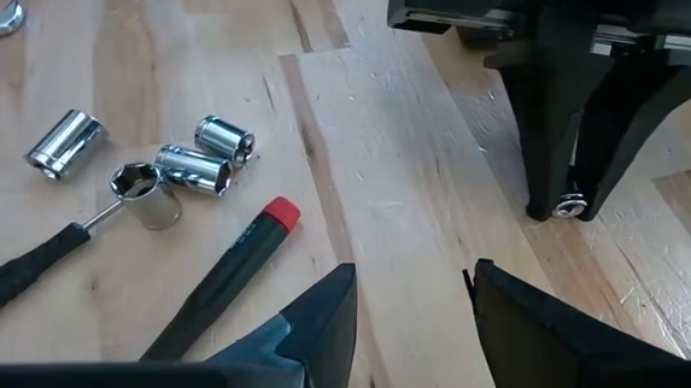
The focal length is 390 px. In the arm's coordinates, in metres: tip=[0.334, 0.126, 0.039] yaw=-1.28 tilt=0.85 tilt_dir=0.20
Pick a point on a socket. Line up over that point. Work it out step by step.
Socket: at (572, 210)
Going straight down, the gripper lands at: (393, 319)
Error right in the picture ~ 0.087 m
Error up in the picture ~ 0.054 m
Picture right, in the arm's axes = (cos(yaw), sin(yaw)) = (cos(-1.28), sin(-1.28)) = (0.287, -0.958)
Picture up, in the arm's axes = (-sin(yaw), cos(yaw)) = (0.958, 0.287)
Move = error right * picture right + error up * picture up = 0.087 * (0.287, -0.958) + 0.054 * (0.958, 0.287) = (0.077, -0.068) m
New position = tip + move = (0.334, 0.126) + (0.077, -0.068) = (0.411, 0.058) m
Length of the move = sqrt(0.077**2 + (-0.068)**2) = 0.103 m
Lined up to begin with (within 0.02 m)? 0.103 >= 0.02, so no
